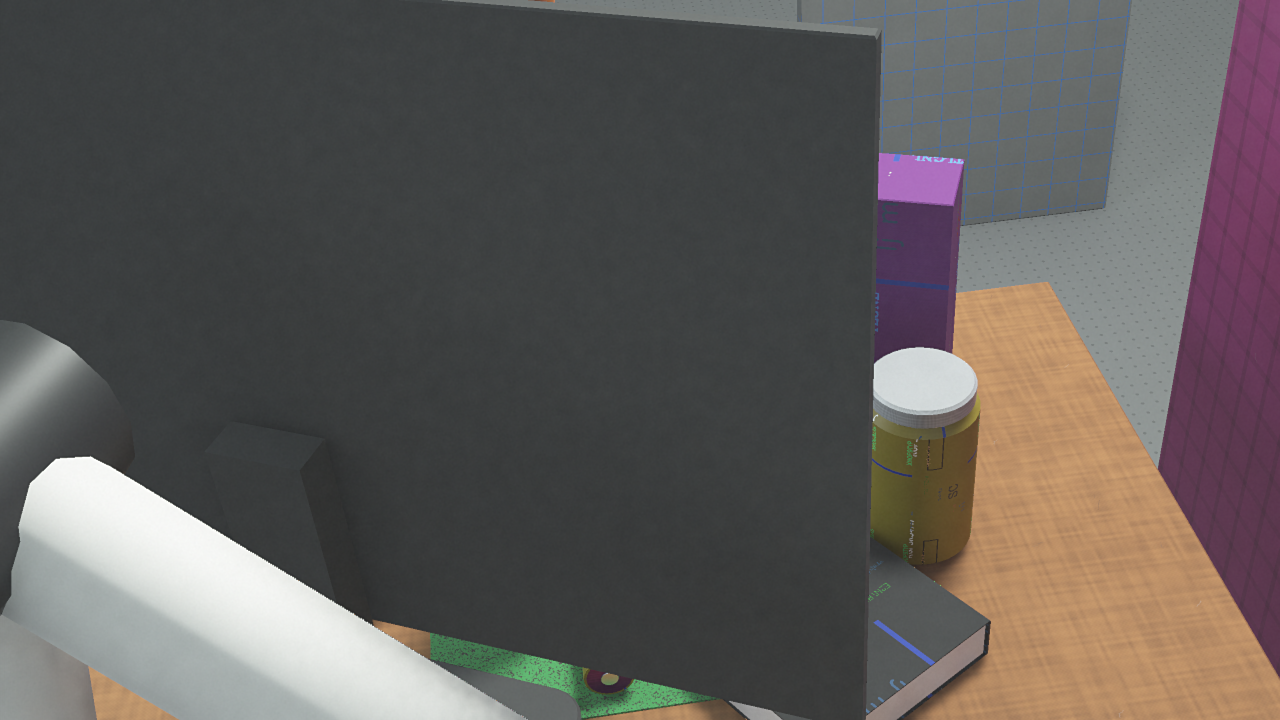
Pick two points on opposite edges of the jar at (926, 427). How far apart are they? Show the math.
True size ≈ 14.9 cm
Opposite edges: (923, 563), (928, 348)
Apparent size = √((928 − 923)² + (563 − 348)²) = 215 px
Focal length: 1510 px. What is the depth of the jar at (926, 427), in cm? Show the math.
Depth = focal length × true size / apparent size = 1510 × 14.9 / 215 = 104.6 cm
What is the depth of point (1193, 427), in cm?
136.9
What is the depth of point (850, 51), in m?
0.535
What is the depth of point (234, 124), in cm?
65.5
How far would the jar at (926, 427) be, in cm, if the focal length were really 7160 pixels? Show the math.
Depth = focal length × true size / apparent size = 7160 × 14.9 / 215 = 496.2 cm
